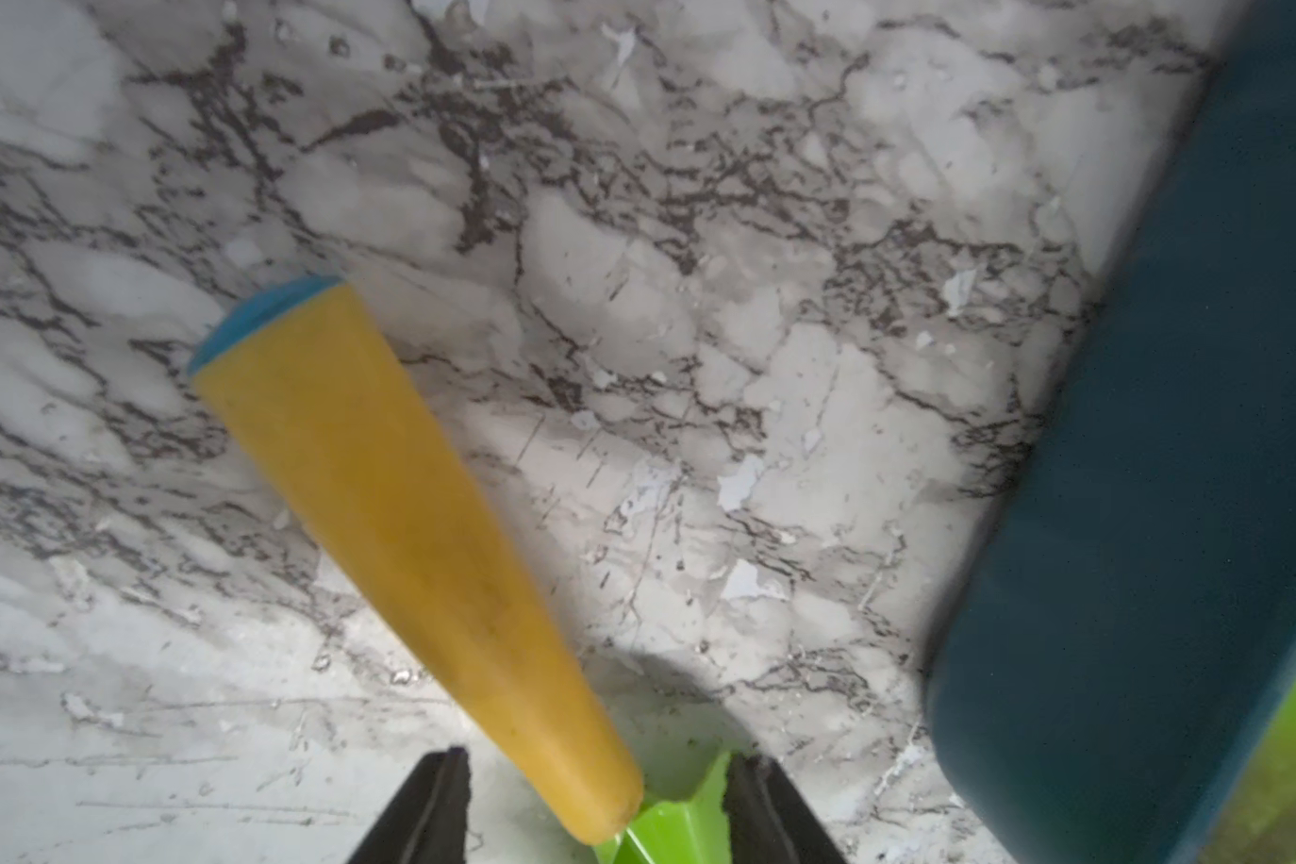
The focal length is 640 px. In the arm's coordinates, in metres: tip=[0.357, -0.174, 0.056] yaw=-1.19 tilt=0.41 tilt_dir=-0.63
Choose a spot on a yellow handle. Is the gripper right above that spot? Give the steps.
Yellow handle: pixel (313, 397)
Going straight down, the gripper lands at: (566, 724)
Gap right in the picture ≈ -0.033 m
Gap up in the picture ≈ 0.055 m
Picture right, in the arm's axes = (cos(yaw), sin(yaw)) = (cos(-1.19), sin(-1.19)) = (0.372, -0.928)
Picture up, in the arm's axes = (-sin(yaw), cos(yaw)) = (0.928, 0.372)
Move = gap right · picture right + gap up · picture up = -0.033 · (0.372, -0.928) + 0.055 · (0.928, 0.372) = (0.039, 0.051) m
Target = tip + move = (0.357, -0.174) + (0.039, 0.051) = (0.396, -0.123) m
Length of the move = √(0.039² + 0.051²) = 0.064 m
Lined up (within 0.02 m)? 0.064 ≥ 0.02, so no
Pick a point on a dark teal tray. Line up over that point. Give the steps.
Dark teal tray: pixel (1294, 326)
Going straight down, the gripper lands at: (566, 724)
Gap right in the picture ≈ 0.135 m
Gap up in the picture ≈ 0.060 m
Picture right, in the arm's axes = (cos(yaw), sin(yaw)) = (cos(-1.19), sin(-1.19)) = (0.372, -0.928)
Picture up, in the arm's axes = (-sin(yaw), cos(yaw)) = (0.928, 0.372)
Move = gap right · picture right + gap up · picture up = 0.135 · (0.372, -0.928) + 0.060 · (0.928, 0.372) = (0.106, -0.103) m
Target = tip + move = (0.357, -0.174) + (0.106, -0.103) = (0.463, -0.277) m
Length of the move = √(0.106² + (-0.103)²) = 0.148 m
Lined up before the move (within 0.02 m)? 0.148 ≥ 0.02, so no
